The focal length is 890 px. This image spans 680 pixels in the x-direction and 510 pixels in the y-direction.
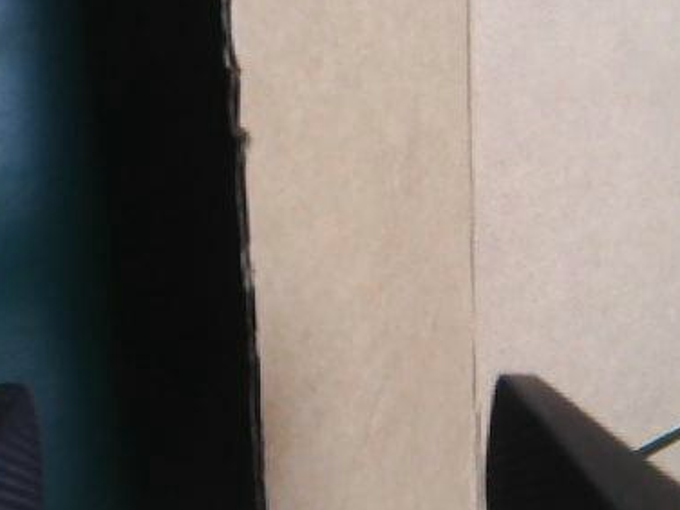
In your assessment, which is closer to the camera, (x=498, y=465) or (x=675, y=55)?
(x=498, y=465)

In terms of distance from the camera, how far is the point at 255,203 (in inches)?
5.24

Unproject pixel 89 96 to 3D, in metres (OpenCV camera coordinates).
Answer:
(-0.044, -0.028, 0.152)

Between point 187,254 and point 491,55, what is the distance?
0.294 ft

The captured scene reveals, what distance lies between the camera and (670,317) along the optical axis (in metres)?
0.279

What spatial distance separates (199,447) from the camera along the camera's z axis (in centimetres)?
18.1

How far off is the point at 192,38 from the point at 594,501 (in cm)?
10.8

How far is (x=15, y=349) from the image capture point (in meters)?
0.153

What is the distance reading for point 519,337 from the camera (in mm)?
237

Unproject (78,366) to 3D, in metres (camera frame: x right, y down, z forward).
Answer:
(-0.048, 0.020, 0.161)

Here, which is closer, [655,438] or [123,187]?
[123,187]

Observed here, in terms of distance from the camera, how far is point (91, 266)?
159 millimetres

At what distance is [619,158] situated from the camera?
0.249 meters

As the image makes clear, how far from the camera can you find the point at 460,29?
0.656 ft

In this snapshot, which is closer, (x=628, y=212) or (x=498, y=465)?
(x=498, y=465)

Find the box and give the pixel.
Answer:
[355, 272]

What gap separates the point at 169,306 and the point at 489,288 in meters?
0.089

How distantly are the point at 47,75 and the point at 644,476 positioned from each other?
10.9 centimetres
